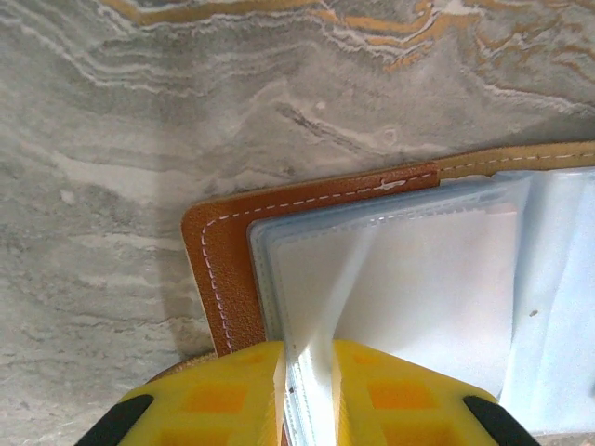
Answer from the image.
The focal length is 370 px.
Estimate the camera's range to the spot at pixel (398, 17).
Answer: 7.0 cm
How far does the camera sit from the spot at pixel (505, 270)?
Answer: 9.2 cm
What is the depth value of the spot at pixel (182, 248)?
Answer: 8.1 cm
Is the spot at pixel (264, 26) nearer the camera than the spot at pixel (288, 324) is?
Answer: yep
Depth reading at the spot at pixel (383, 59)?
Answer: 7.3 cm
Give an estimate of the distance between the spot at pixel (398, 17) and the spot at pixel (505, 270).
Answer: 6.6 cm
